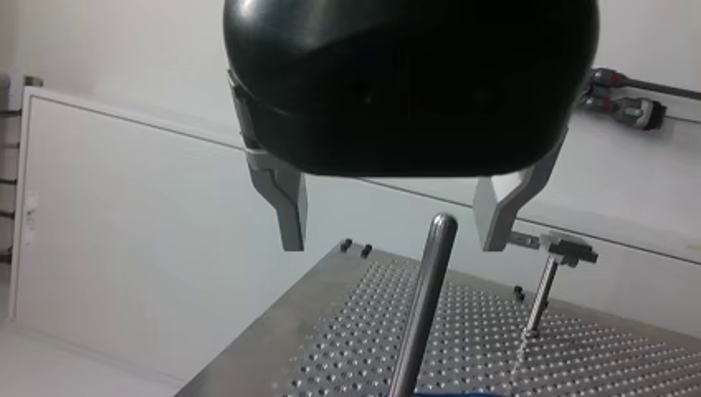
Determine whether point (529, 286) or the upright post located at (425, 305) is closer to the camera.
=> upright post located at (425, 305)
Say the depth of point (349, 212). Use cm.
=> 121
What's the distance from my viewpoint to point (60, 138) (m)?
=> 1.33
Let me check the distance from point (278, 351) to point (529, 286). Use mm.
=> 884
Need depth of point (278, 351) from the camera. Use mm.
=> 388
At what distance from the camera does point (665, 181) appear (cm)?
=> 127
